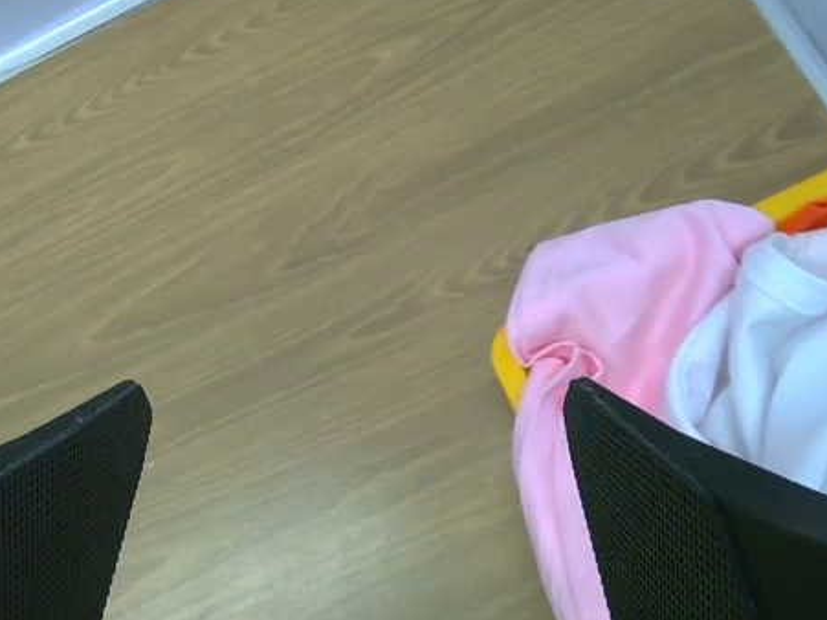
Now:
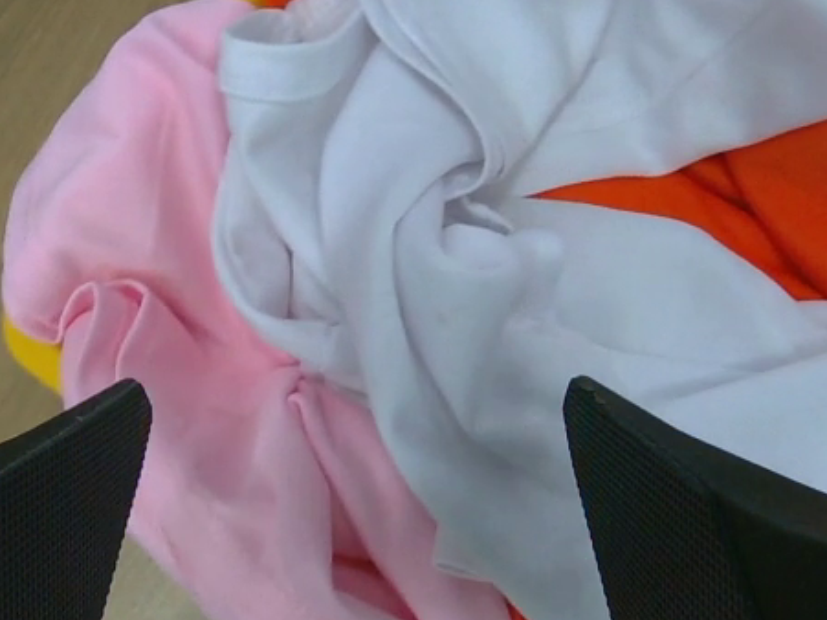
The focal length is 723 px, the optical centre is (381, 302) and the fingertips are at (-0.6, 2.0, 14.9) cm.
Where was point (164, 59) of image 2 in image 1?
[702, 234]
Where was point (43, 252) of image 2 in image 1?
[554, 308]
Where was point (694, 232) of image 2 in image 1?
out of view
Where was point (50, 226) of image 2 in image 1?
[566, 294]
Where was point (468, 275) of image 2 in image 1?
out of view
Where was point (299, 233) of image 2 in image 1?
[751, 393]
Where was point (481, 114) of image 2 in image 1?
out of view
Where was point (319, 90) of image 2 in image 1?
[815, 312]
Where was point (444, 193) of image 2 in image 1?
out of view
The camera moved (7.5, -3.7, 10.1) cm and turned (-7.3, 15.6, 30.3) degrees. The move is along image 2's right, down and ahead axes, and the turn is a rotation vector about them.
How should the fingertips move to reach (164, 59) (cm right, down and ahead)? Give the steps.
In image 1: (702, 234)
Lens distortion: small
With the camera's turn undone = (702, 234) rotated by (7.3, -15.6, -30.3) degrees = (405, 52)
Shift in x = 405 - 164 = 241 px
Pixels from centre = 405 - 381 = 24 px
Depth = (focal length × move right - pixels from centre × move ahead) / shift = (723 × 7.5 - 24 × 10.1) / 241 = (5422.5 - 242.4) / 241 = 5180.1 / 241 = 21.5 cm
Right of the camera = (x - centre x) × depth / focal length = (164 - 381) × 21.5 / 723 = -6.5 cm
Down from the camera = (y - centre y) × depth / focal length = (59 - 302) × 21.5 / 723 = -7.2 cm
From the fingertips = (right, down, depth) - fingertips = (-6.5, -7.2, 21.5) - (-0.6, 2.0, 14.9) = (-5.9, -9.2, 6.6) cm
Would the fingertips close on that exact spot? no
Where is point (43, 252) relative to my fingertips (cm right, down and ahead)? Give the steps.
In image 1: (554, 308)
Lens distortion: small
With the camera's turn undone = (554, 308) rotated by (7.3, -15.6, -30.3) degrees = (319, 184)
Shift in x = 319 - 43 = 276 px
Pixels from centre = 319 - 381 = -62 px
Depth = (focal length × move right - pixels from centre × move ahead) / shift = (723 × 7.5 - (-62) × 10.1) / 276 = (5422.5 - (-626.2)) / 276 = 6048.7 / 276 = 21.9 cm
Right of the camera = (x - centre x) × depth / focal length = (43 - 381) × 21.9 / 723 = -10.2 cm
Down from the camera = (y - centre y) × depth / focal length = (252 - 302) × 21.9 / 723 = -1.5 cm
From the fingertips = (right, down, depth) - fingertips = (-10.2, -1.5, 21.9) - (-0.6, 2.0, 14.9) = (-9.6, -3.5, 7.0) cm
Would the fingertips close on that exact spot? no
